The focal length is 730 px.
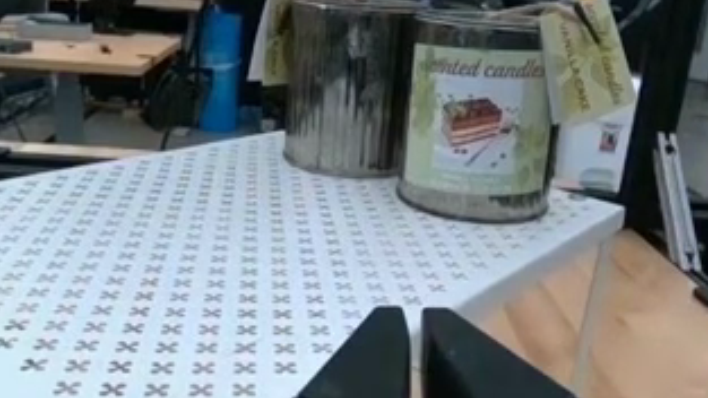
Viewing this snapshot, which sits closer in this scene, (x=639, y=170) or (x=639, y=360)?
(x=639, y=360)

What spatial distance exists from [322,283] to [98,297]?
0.076 metres

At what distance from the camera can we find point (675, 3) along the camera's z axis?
73.8cm

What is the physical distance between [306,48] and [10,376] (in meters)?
0.239

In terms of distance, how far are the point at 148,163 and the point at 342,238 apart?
13.2 centimetres

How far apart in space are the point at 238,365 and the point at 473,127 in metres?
0.168

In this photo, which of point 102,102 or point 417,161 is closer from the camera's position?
point 417,161

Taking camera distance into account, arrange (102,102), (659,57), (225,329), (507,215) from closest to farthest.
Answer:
1. (225,329)
2. (507,215)
3. (659,57)
4. (102,102)

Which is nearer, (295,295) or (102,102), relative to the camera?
(295,295)

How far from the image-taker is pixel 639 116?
0.776 meters

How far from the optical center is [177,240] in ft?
0.945

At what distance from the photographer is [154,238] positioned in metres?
0.286

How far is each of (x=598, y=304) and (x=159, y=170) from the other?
0.851ft

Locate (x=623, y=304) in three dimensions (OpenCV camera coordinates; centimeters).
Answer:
(22.1, 8.7, 60.1)

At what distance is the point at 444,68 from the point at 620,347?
0.304 m

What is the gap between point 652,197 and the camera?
0.783m

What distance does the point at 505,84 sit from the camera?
32.0 cm

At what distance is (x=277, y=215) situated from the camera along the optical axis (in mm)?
325

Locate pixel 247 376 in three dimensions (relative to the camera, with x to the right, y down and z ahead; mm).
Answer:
(-29, 49, 199)

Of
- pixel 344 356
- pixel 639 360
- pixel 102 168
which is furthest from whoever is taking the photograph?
pixel 639 360

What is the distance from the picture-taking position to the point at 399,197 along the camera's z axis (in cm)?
36.4

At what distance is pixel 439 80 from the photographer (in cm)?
32.8

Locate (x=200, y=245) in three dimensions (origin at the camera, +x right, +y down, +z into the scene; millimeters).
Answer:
(-60, 18, 285)
